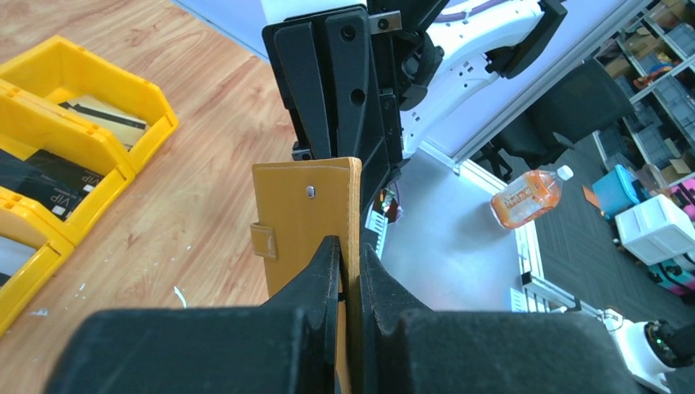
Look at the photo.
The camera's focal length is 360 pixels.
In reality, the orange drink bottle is 3.9 in wide.
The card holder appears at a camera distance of 7.2 in.
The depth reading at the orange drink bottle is 33.0 in.
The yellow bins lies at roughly 17.9 in from the camera.
